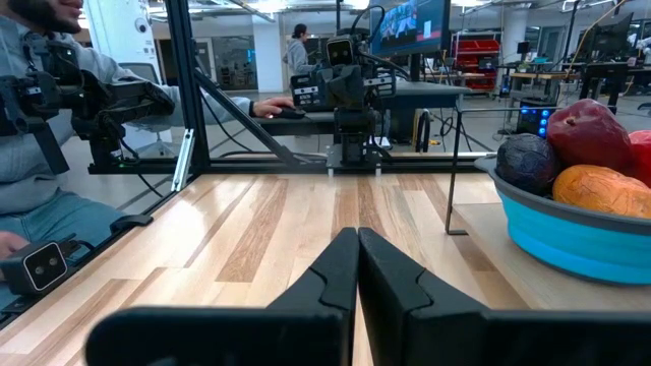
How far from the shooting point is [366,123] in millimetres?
706

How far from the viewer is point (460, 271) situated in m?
0.397

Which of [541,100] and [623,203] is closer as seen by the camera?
[623,203]

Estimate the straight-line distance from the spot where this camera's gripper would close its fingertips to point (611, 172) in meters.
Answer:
0.295

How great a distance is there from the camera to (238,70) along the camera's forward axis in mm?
4305

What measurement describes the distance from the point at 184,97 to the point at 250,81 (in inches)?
152.39

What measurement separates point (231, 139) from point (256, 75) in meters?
3.793

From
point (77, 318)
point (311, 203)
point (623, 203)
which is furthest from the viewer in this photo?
point (311, 203)

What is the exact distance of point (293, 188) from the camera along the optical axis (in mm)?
674

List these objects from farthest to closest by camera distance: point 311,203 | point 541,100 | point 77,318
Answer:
point 541,100 > point 311,203 > point 77,318

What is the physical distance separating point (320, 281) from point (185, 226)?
515 mm

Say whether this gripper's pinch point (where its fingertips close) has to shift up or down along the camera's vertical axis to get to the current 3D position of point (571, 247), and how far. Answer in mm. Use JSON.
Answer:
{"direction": "down", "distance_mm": 37}

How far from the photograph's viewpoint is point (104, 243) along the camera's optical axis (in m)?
0.480

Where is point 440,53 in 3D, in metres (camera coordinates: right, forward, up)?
(0.341, 0.978, 0.391)

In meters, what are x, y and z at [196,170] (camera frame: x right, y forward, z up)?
(-0.301, 0.772, 0.034)

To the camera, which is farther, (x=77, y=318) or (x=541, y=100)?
(x=541, y=100)

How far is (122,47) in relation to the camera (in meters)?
3.510

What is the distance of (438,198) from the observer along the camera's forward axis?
608 millimetres

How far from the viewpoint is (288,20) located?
167.46 inches

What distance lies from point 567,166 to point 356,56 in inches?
14.74

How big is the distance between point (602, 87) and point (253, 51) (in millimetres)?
4267

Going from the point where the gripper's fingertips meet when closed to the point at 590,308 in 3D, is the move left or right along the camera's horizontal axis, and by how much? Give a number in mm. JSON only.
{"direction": "right", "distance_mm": 209}

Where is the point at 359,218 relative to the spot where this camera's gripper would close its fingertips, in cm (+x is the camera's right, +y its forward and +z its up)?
(4.4, 43.1, -3.5)

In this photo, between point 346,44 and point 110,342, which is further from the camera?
point 346,44

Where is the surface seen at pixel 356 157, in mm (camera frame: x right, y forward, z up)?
(69, 746, 63)

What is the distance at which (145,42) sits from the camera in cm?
358.1

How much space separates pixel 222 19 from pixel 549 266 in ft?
15.170
